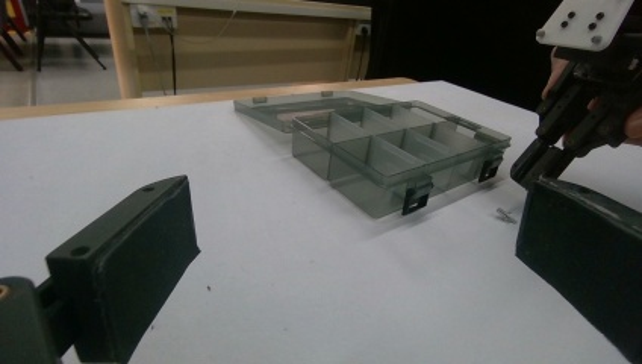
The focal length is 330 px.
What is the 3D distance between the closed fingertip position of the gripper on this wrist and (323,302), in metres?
0.107

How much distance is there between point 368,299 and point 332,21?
6.337 feet

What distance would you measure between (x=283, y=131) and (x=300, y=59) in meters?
1.645

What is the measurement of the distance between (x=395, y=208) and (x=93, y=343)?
23.1 centimetres

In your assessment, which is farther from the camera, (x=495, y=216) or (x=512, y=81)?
(x=512, y=81)

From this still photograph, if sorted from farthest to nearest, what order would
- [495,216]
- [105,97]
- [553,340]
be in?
[105,97]
[495,216]
[553,340]

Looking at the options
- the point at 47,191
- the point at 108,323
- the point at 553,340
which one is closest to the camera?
the point at 108,323

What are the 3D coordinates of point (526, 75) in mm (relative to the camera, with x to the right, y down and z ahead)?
(630, -329, 1001)

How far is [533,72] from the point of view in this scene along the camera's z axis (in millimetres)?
980

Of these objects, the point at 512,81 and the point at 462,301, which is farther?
the point at 512,81

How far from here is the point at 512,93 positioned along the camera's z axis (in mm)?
1048

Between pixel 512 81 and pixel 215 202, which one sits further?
pixel 512 81

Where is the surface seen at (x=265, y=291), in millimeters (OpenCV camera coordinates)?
(-33, 65, 195)

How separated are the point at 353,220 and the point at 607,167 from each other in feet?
1.257

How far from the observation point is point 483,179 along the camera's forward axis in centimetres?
33.3

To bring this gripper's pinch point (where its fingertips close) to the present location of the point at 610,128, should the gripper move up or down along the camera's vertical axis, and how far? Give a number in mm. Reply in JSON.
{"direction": "up", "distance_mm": 42}

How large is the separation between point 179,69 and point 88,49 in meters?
2.056

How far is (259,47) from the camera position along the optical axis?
66.43 inches

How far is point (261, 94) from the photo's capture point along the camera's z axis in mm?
576

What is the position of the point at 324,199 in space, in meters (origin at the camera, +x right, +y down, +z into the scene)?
(0.003, 0.015, 0.284)

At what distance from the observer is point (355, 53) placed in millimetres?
2048

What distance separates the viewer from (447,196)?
312mm

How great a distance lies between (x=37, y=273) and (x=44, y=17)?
3438 mm

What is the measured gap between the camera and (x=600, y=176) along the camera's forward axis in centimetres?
39.6

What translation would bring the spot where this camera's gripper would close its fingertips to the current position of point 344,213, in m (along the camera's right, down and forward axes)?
(0.010, 0.023, 0.159)

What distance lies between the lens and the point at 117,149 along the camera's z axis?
313mm

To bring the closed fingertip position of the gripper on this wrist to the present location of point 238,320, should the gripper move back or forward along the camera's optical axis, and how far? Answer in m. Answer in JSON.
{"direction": "forward", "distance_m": 0.065}
